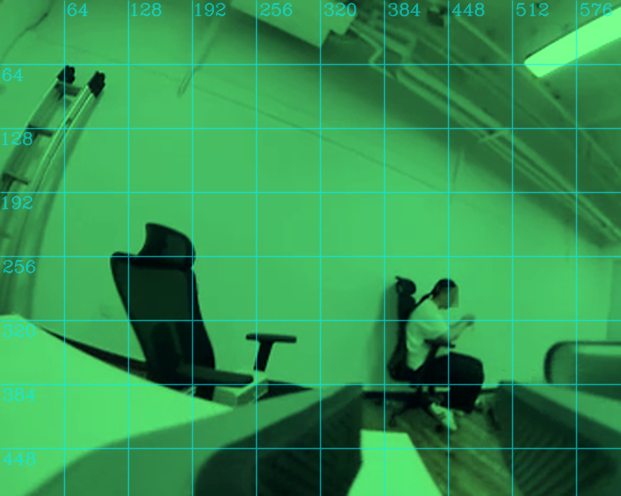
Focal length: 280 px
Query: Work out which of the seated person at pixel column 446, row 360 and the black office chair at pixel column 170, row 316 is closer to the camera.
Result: the black office chair
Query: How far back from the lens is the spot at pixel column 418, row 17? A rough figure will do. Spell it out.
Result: one hundred eighty-one centimetres
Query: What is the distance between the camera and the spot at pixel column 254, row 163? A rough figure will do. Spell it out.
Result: two hundred eleven centimetres
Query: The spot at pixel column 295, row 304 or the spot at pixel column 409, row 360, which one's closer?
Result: the spot at pixel column 409, row 360
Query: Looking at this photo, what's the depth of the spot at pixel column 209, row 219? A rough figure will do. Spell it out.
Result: two hundred four centimetres
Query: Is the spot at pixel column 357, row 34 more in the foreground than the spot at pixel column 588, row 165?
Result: yes
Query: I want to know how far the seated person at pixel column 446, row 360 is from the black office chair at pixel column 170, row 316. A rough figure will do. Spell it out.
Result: one hundred sixty-five centimetres
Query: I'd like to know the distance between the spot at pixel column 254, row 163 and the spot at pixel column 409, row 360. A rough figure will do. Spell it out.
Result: one hundred eighty centimetres
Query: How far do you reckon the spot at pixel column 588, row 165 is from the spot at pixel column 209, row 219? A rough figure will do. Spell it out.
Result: four hundred seven centimetres
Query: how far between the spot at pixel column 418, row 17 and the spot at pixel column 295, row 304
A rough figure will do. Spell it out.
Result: two hundred fifty centimetres
